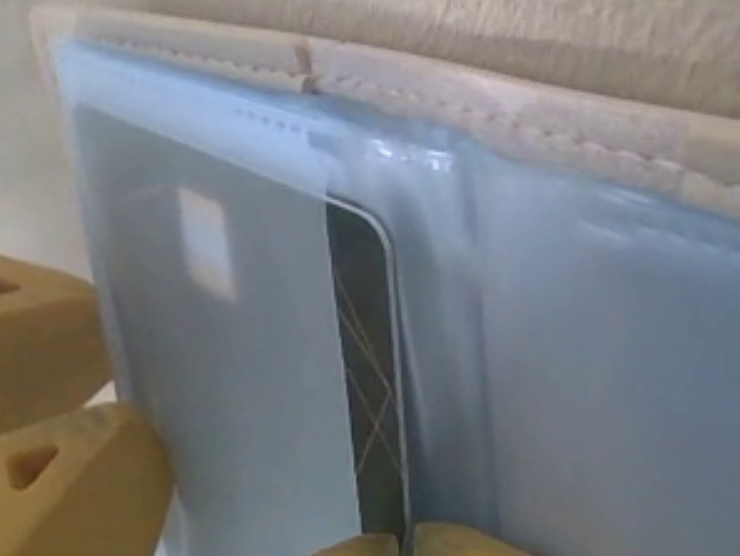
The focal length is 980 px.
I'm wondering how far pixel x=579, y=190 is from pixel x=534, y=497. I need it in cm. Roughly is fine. 3 cm
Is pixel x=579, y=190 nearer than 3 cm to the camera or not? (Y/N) N
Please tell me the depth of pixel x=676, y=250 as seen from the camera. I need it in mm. 63 mm
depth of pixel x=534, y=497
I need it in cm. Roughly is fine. 8 cm
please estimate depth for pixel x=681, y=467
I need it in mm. 68 mm
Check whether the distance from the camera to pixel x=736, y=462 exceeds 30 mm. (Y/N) Y
